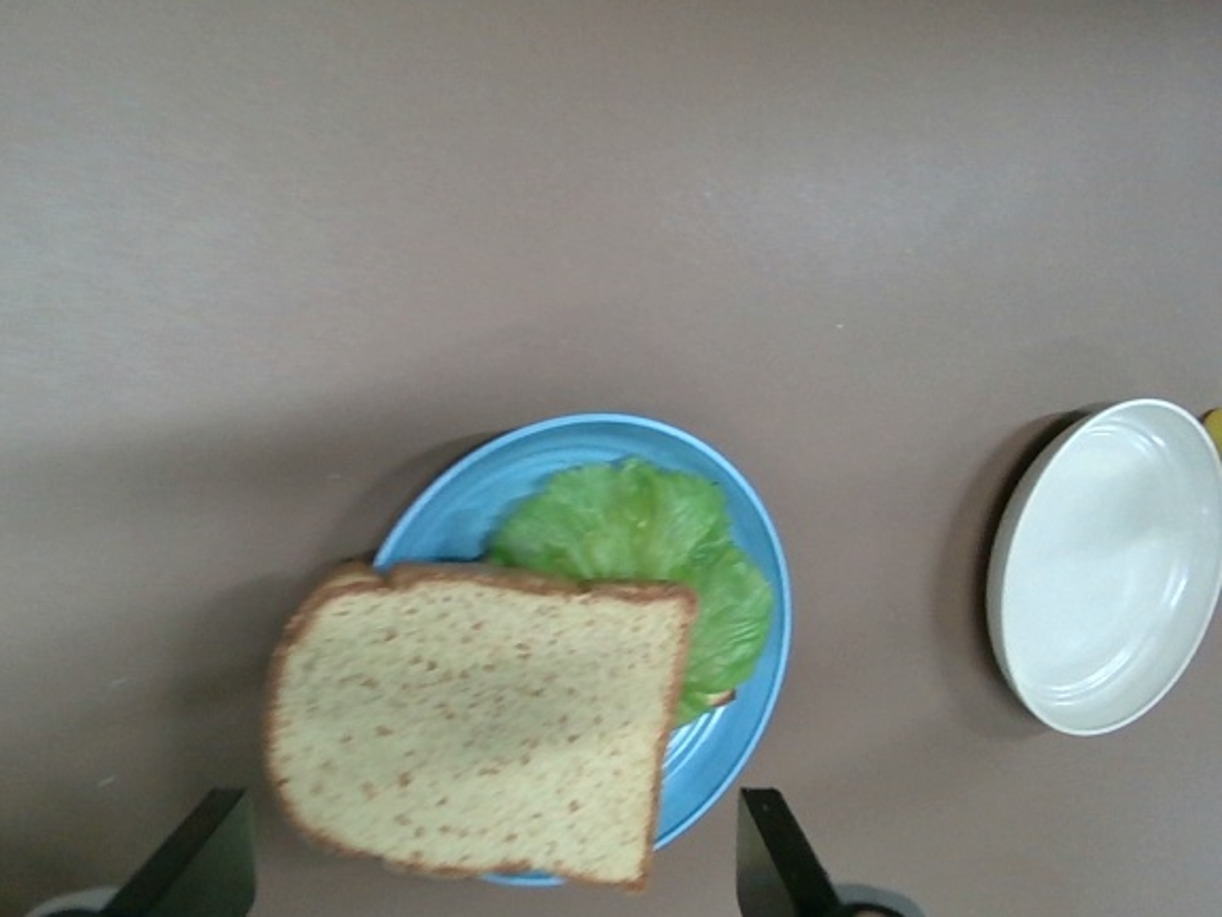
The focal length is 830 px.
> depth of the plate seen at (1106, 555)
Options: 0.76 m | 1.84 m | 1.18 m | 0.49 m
0.49 m
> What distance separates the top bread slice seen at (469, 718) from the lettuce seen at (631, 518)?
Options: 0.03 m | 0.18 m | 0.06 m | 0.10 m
0.10 m
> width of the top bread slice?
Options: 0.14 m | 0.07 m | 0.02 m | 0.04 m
0.14 m
